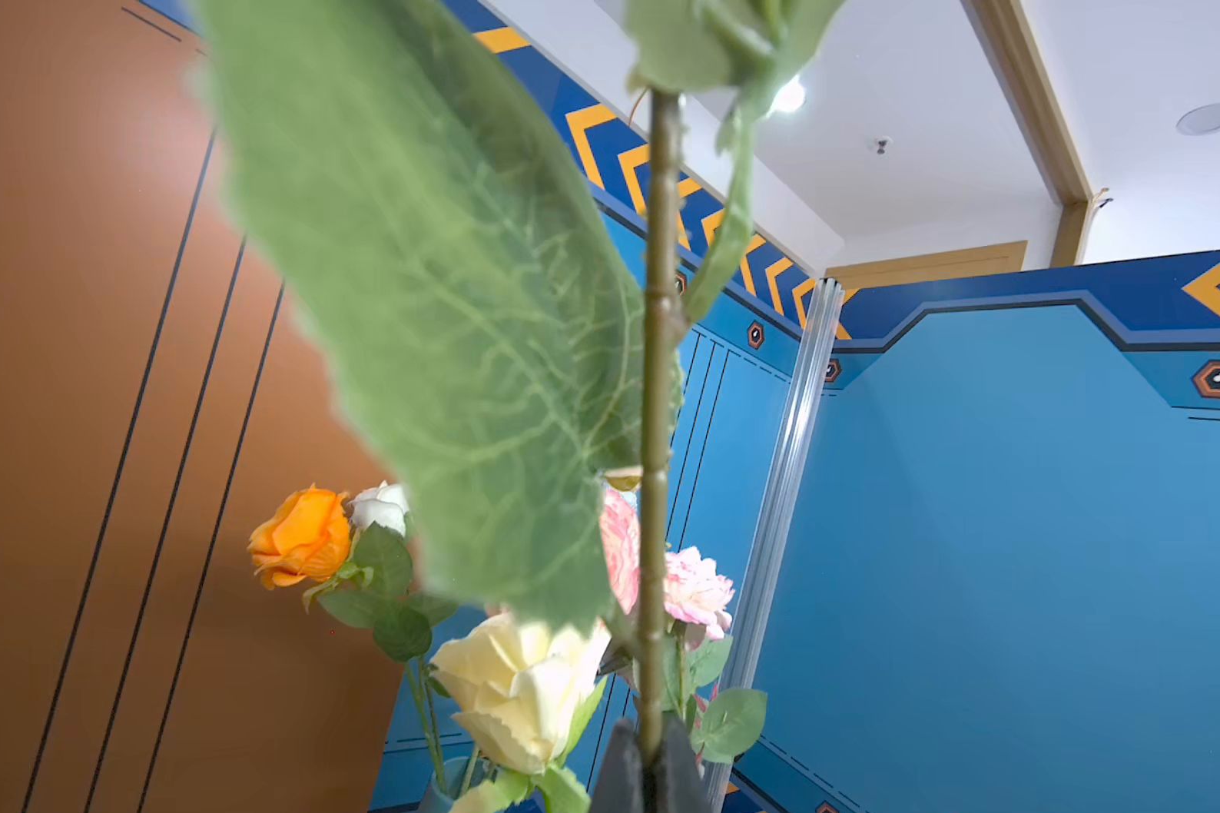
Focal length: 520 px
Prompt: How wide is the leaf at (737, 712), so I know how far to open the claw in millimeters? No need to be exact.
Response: about 34 millimetres

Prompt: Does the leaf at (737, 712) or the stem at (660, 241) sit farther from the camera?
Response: the leaf

